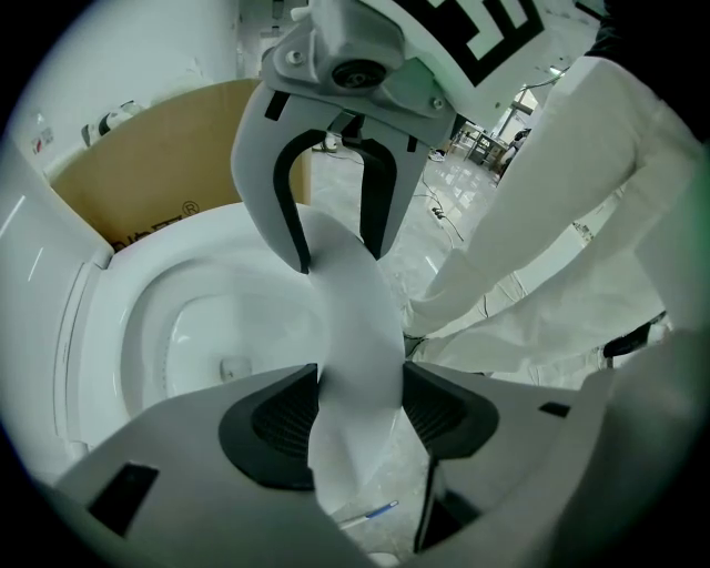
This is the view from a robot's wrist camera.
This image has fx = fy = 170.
- depth order the spot at column 418, row 286 vs the spot at column 482, row 288 - farther: the spot at column 418, row 286
- the spot at column 335, row 407 camera depth: 0.08 metres
- farther one between the spot at column 467, row 322 and the spot at column 513, row 300: the spot at column 513, row 300
- the spot at column 467, row 322–the spot at column 418, row 286 distance: 0.31 metres
- depth reading for the spot at column 356, row 367: 0.09 metres
- the spot at column 416, row 170 distance from the spot at column 335, row 407: 0.15 metres
- the spot at column 416, row 170 observed depth: 0.09 metres
- Euclidean distance the spot at column 513, row 300 to the spot at column 482, row 288: 0.88 metres
